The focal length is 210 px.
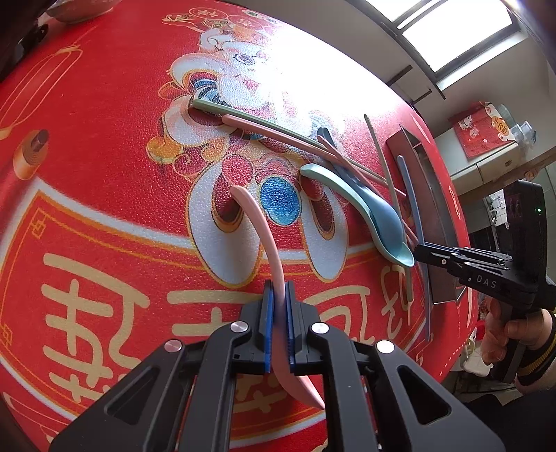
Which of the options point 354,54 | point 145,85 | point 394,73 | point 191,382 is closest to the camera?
point 191,382

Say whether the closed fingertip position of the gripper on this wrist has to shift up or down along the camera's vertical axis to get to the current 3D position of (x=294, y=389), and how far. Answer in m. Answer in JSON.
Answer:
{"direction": "down", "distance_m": 0.063}

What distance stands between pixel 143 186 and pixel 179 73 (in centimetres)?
12.7

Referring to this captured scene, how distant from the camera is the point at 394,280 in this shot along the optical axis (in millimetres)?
200

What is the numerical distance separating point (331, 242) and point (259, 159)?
8.7cm

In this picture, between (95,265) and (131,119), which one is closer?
(95,265)

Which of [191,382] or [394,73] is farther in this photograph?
[394,73]

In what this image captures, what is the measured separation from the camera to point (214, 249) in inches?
4.79

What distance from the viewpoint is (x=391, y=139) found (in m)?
0.289

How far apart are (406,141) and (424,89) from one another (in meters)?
1.618

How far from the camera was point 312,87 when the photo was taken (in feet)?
0.795

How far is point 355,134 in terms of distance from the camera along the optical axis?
251 millimetres

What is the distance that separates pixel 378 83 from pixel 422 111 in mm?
1461

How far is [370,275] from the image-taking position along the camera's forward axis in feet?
0.595

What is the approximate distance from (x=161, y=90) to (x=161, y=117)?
3.6 cm

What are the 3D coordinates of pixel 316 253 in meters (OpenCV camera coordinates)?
(0.030, 0.017, 0.157)

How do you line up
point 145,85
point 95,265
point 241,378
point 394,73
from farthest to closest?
point 394,73, point 145,85, point 241,378, point 95,265

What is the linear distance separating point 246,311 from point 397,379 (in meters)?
0.071

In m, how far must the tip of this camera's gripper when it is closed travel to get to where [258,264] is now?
0.018

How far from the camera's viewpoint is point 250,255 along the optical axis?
13.2 cm

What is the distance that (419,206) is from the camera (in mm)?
262

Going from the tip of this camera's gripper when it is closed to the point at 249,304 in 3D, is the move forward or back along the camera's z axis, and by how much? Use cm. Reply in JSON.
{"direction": "back", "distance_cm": 3.1}

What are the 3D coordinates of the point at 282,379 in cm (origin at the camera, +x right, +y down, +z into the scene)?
(0.4, 8.9, 10.6)

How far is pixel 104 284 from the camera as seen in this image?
84 millimetres

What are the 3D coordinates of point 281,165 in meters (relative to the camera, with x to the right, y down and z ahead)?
(0.004, -0.053, 0.167)

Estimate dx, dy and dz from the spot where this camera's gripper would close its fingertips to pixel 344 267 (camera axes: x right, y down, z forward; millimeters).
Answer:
(56, -5, 37)

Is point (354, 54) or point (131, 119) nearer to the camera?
point (131, 119)
